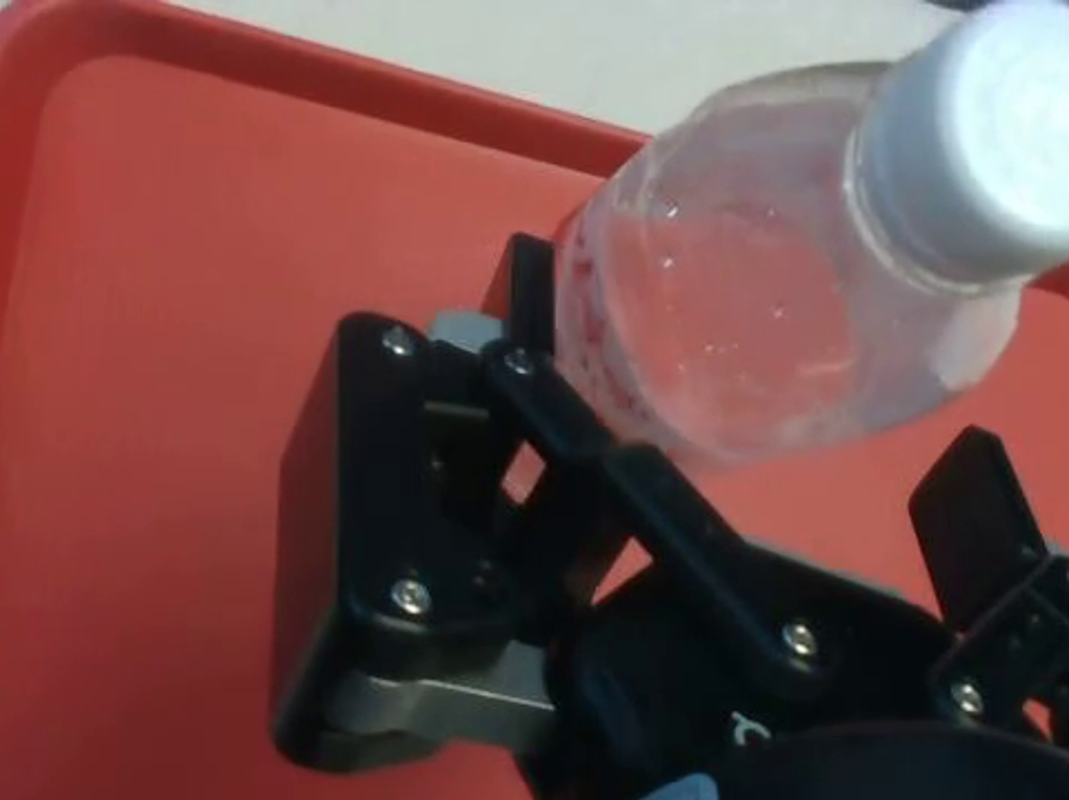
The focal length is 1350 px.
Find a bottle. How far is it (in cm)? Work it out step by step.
Position in the image: (803, 267)
Endpoints: (802, 69), (913, 416)
Size in pixels = √((913 - 802)² + (416 - 69)²) = 364 px
Real size ≈ 5.7 cm
Depth = focal length · real size / size in pixels = 1350 · 5.7 / 364 = 21.1 cm
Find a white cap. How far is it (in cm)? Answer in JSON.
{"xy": [1010, 134], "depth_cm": 16.4}
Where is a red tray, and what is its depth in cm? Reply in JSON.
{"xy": [130, 216], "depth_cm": 35.0}
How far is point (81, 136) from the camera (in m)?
0.348
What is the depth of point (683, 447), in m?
0.236
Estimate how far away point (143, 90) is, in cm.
35.4
